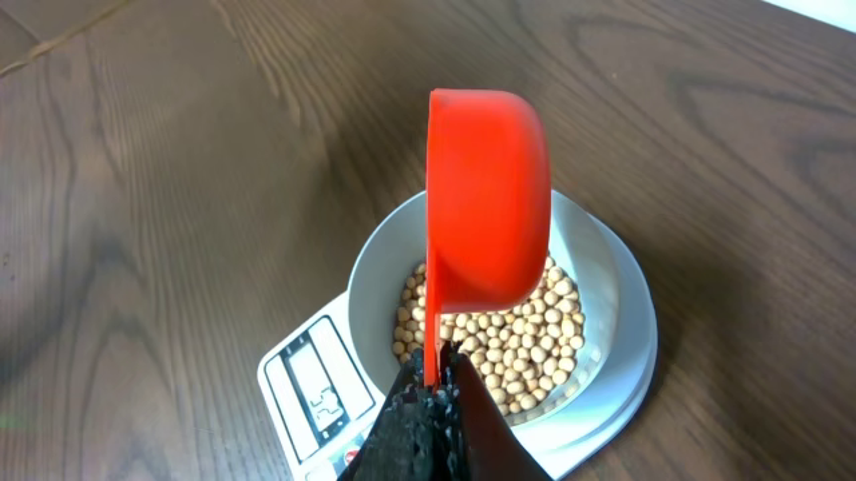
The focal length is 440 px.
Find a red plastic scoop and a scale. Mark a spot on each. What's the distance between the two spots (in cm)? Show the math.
Red plastic scoop: pixel (488, 165), depth: about 9.9 cm
Scale: pixel (323, 396), depth: about 25.1 cm
Offset in the image plane: about 13.1 cm
Depth offset = 25.1 - 9.9 = 15.2 cm
Distance = sqrt(offset in the image plane^2 + depth offset^2) = sqrt(13.1^2 + 15.2^2) = 20.1 cm
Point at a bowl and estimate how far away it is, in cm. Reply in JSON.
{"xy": [393, 249], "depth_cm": 22.5}
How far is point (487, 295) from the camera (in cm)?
10.1
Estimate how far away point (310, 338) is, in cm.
27.1
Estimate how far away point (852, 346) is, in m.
0.210
